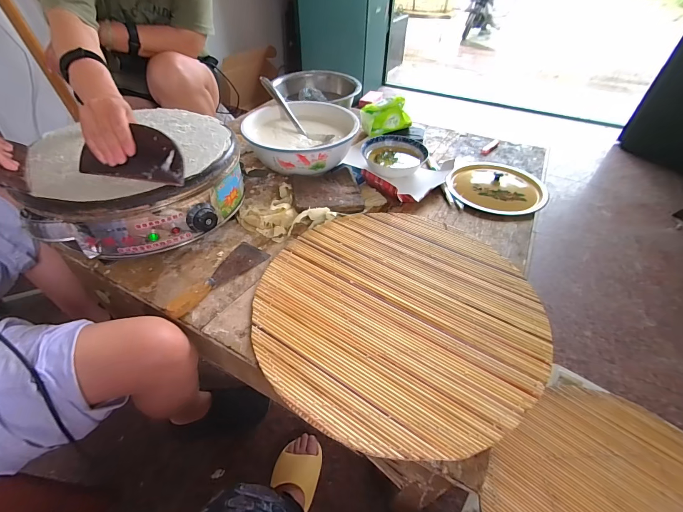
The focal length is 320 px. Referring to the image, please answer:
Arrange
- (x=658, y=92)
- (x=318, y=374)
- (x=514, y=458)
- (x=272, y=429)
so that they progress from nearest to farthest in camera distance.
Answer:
(x=318, y=374)
(x=514, y=458)
(x=272, y=429)
(x=658, y=92)

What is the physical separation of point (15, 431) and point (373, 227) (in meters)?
0.61

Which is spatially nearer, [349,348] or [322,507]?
[349,348]

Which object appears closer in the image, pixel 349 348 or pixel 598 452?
pixel 349 348

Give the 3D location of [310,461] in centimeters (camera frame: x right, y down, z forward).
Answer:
(-7.2, 48.2, 74.6)

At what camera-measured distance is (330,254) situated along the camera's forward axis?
602mm

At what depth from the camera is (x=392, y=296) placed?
0.53 m

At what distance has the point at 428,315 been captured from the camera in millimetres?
501

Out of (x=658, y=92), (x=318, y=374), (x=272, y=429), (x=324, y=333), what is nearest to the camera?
(x=318, y=374)

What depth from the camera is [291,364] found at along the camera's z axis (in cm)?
44.6

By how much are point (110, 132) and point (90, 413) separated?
417mm

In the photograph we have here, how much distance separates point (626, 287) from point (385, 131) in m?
0.98

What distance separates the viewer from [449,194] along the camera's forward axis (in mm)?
740

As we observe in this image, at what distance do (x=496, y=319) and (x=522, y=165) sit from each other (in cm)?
54.8

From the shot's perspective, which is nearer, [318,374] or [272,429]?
[318,374]

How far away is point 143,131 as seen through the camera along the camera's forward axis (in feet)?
1.67

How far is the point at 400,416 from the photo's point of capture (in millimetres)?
394

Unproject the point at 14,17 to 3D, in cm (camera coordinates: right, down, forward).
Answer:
(-109.3, -79.7, 106.1)

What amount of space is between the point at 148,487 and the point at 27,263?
606 mm

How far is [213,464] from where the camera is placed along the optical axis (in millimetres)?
781

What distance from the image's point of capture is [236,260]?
1.967 ft

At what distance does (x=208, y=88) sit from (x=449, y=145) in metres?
0.75

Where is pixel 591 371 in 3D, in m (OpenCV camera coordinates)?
(0.710, 0.329, 0.903)
